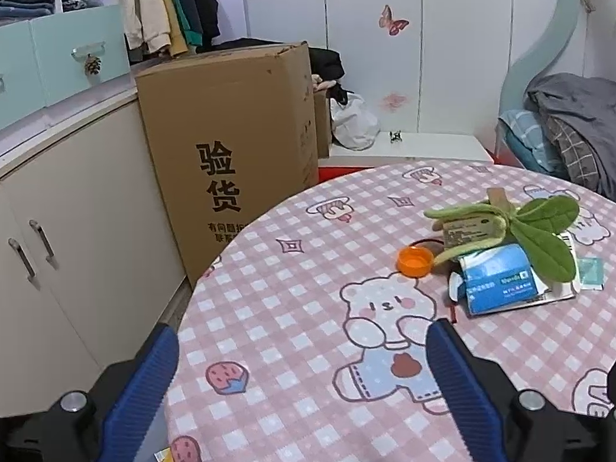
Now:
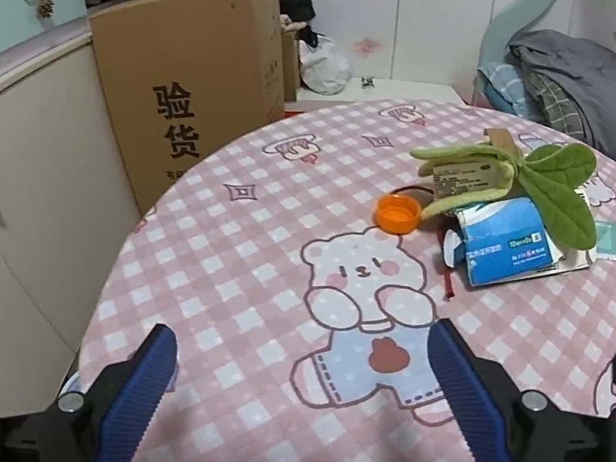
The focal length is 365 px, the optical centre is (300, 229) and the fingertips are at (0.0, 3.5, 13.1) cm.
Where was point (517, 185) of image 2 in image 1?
[509, 234]
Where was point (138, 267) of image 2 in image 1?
[210, 304]
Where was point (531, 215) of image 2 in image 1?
[519, 257]
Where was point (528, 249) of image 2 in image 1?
[517, 285]
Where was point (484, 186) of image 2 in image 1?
[483, 236]
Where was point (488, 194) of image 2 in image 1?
[485, 243]
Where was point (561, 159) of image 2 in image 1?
[546, 210]
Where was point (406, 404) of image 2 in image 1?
[418, 399]
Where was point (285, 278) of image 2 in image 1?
[328, 311]
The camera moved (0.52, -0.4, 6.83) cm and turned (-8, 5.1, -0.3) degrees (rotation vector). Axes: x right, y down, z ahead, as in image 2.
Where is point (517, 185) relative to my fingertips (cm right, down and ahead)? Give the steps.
Match in image 1: (509, 234)
Lens distortion: noticeable, but triangulation still works here
With the camera's turn undone = (509, 234) rotated by (8, -5.1, 0.3) degrees = (469, 185)
Parallax in x = 469 - 517 = -48 px
Pixels from centre = 469 - 300 = 169 px
Depth = (focal length * move right - pixels from centre * move ahead) / parallax = (365 * 0.52 - 169 * 6.83) / (-48) = (189.8 - 1154.27) / (-48) = -964.47 / (-48) = 20.1 cm
Right of the camera ~ 13.8 cm
Down from the camera ~ -2.8 cm
From the fingertips = (right, down, depth) - fingertips = (13.8, -2.8, 20.1) - (0.0, 3.5, 13.1) = (13.8, -6.3, 7.0) cm
Would the fingertips close on that exact spot? no
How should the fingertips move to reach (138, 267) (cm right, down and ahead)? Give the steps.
Match in image 1: (210, 304)
Lens distortion: too large to triangulate
Estimated depth ~ 21.3 cm
Right of the camera ~ -10.3 cm
Down from the camera ~ 2.4 cm
From the fingertips = (right, down, depth) - fingertips = (-10.3, 2.4, 21.3) - (0.0, 3.5, 13.1) = (-10.3, -1.1, 8.2) cm
Would the fingertips close on that exact spot? no
